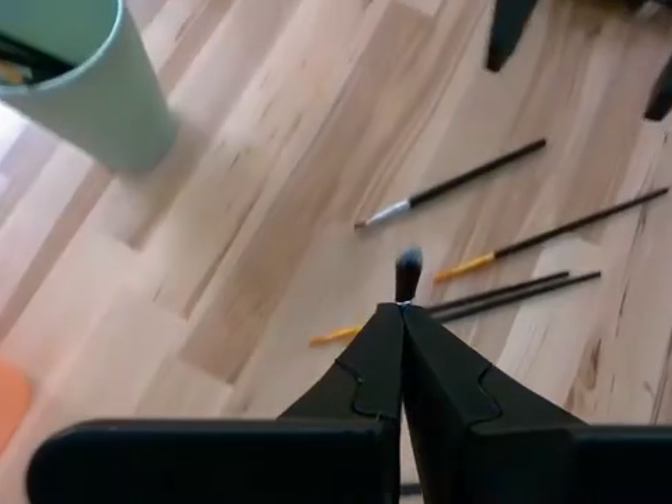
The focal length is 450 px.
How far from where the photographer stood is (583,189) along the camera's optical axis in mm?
287

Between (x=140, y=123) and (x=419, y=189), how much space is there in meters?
0.169

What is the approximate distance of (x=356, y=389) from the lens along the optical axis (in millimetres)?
67

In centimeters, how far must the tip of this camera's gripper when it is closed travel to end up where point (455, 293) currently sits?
17.2

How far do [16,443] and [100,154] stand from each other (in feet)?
0.549

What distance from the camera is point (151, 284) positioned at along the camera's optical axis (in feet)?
0.907

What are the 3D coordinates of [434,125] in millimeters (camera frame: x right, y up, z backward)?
(66, 85, -301)

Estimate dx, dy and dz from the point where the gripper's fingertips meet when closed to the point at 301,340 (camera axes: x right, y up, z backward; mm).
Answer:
(-35, -31, -157)

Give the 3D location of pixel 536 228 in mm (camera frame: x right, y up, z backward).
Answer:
(127, 15, -280)

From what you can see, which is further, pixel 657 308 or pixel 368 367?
pixel 657 308

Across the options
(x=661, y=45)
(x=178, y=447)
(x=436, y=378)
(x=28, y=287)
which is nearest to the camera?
(x=178, y=447)

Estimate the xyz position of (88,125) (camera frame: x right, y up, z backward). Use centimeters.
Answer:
(-12.5, 6.4, -23.5)

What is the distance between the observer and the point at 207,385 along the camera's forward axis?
0.852 feet

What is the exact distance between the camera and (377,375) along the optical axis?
0.071 meters

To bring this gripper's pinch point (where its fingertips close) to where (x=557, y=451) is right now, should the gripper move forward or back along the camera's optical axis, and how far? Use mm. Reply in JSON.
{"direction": "back", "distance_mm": 72}

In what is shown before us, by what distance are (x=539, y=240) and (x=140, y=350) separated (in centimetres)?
24.8

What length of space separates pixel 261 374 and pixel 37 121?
17.1cm

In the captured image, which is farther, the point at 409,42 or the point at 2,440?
the point at 409,42

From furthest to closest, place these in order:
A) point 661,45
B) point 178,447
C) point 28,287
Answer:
point 661,45
point 28,287
point 178,447

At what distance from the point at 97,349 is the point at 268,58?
218 millimetres

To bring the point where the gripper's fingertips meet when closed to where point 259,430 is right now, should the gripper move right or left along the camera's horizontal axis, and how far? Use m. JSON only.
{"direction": "left", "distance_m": 0.021}

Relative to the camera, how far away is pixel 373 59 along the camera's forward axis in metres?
0.317

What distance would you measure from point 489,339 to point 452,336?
19.3 centimetres

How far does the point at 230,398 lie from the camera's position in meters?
0.258

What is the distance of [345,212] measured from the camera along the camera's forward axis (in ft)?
0.940

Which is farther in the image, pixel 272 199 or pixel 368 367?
pixel 272 199

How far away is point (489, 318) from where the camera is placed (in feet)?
0.873
